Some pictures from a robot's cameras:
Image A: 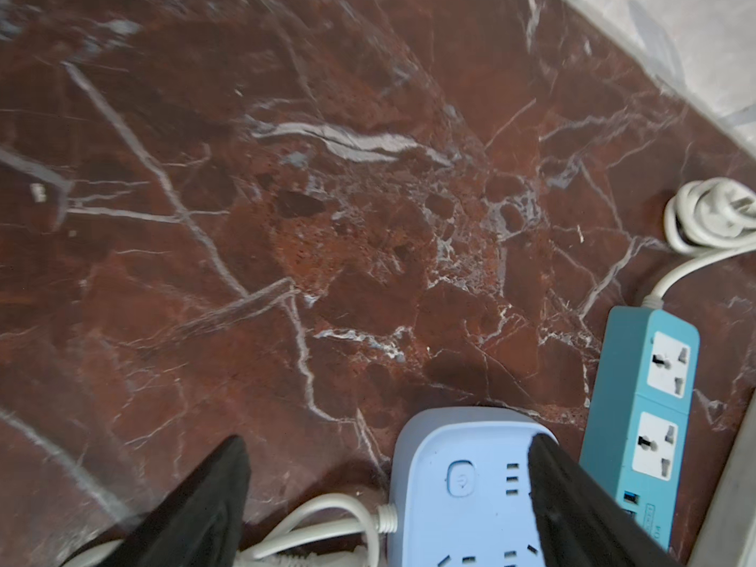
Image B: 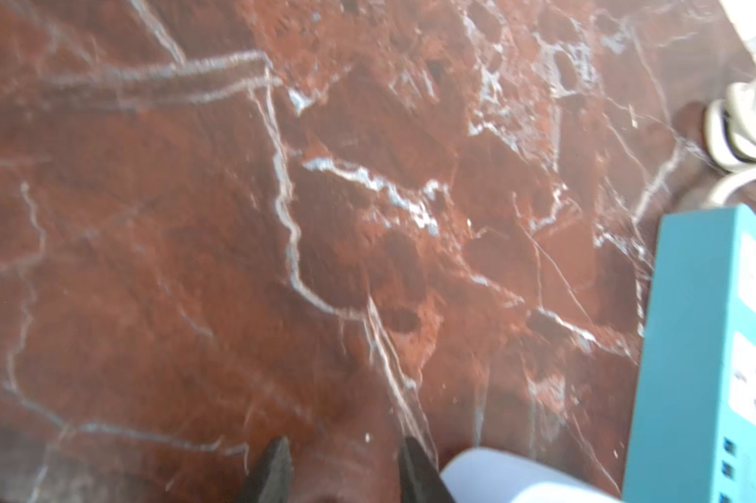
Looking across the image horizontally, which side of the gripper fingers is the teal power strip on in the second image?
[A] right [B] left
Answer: [A] right
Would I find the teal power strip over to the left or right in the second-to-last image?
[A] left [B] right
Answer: [B] right
